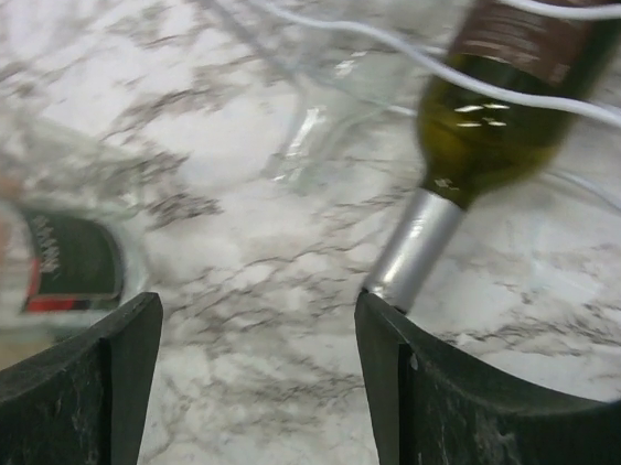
Q1. whats closer to the camera the spot at <186, 140> or the spot at <33, 406>
Answer in a sentence.
A1. Looking at the spot at <186, 140> and the spot at <33, 406>, the camera sits closer to the spot at <33, 406>.

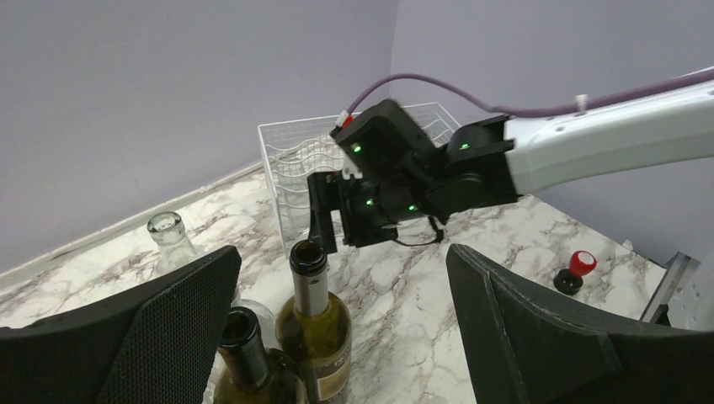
Q2. whats closer to the camera the spot at <279, 114> or the spot at <496, 348>
Answer in a sentence.
A2. Looking at the spot at <279, 114> and the spot at <496, 348>, the camera sits closer to the spot at <496, 348>.

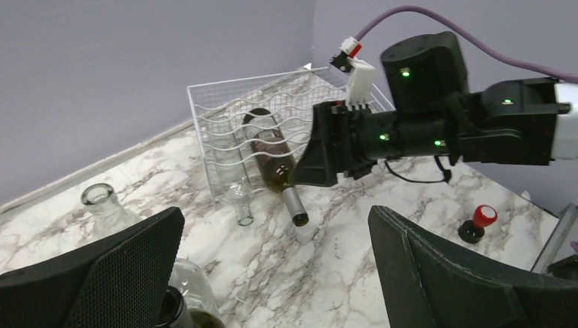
Q3. whats closer to the camera the spot at <176, 37> or the spot at <90, 239>
Answer in a sentence.
A3. Looking at the spot at <176, 37> and the spot at <90, 239>, the camera sits closer to the spot at <90, 239>.

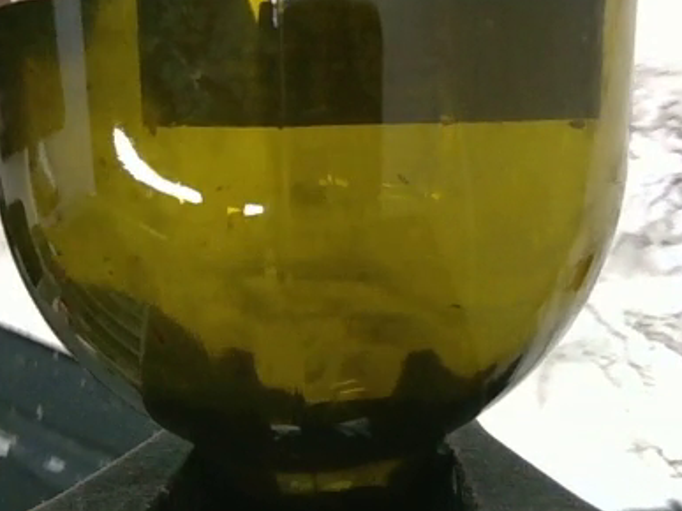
Q4. whats closer to the camera the spot at <496, 434> or the spot at <90, 284>
Answer in a sentence.
A4. Looking at the spot at <496, 434> and the spot at <90, 284>, the camera sits closer to the spot at <90, 284>.

